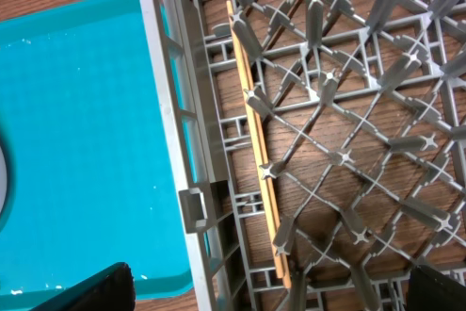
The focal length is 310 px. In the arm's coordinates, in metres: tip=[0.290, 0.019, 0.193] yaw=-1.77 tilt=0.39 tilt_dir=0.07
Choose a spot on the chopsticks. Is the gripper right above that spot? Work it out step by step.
Chopsticks: at (257, 170)
Spot straight below the gripper: (293, 194)
Error right in the image ≈ -0.032 m
Error up in the image ≈ 0.024 m
Image right, in the arm's axes = (cos(yaw), sin(yaw)) = (cos(-1.77), sin(-1.77)) = (-0.198, -0.980)
Image up, in the arm's axes = (-sin(yaw), cos(yaw)) = (0.980, -0.198)
Move = error right × image right + error up × image up = -0.032 × (-0.198, -0.980) + 0.024 × (0.980, -0.198) = (0.030, 0.027) m
New position = tip + move = (0.290, 0.019) + (0.030, 0.027) = (0.320, 0.046) m
Length of the move = √(0.030² + 0.027²) = 0.040 m
Lined up (within 0.02 m)? 0.040 ≥ 0.02, so no
